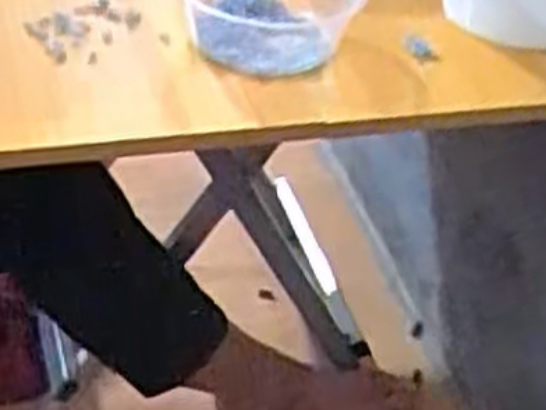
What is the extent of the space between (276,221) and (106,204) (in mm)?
175

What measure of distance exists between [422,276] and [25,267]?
0.539m

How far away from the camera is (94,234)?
104.5 cm

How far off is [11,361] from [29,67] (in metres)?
0.335

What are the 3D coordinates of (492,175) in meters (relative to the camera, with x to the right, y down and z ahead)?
(0.257, -0.035, 1.289)

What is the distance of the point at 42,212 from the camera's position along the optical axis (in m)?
1.019

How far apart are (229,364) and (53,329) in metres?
0.183

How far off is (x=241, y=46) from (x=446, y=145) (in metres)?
0.522

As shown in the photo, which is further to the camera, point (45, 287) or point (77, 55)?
point (45, 287)

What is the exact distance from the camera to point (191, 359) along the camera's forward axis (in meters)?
1.120

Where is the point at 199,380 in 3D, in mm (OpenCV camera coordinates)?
(-76, 180, 1133)

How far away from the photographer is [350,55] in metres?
0.843

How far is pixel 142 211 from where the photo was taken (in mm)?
1050

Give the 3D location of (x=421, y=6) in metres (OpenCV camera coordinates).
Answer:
(0.132, -0.177, 0.971)

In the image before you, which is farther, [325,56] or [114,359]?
[114,359]

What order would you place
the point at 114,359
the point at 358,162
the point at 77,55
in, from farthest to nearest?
the point at 358,162 > the point at 114,359 > the point at 77,55

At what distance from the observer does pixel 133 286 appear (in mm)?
1103

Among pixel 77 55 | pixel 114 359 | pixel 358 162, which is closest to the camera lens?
pixel 77 55

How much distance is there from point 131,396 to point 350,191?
485 mm

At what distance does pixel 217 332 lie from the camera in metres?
1.109

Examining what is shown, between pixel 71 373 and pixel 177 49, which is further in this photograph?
pixel 71 373

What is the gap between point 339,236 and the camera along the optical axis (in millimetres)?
1578

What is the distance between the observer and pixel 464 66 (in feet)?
2.871
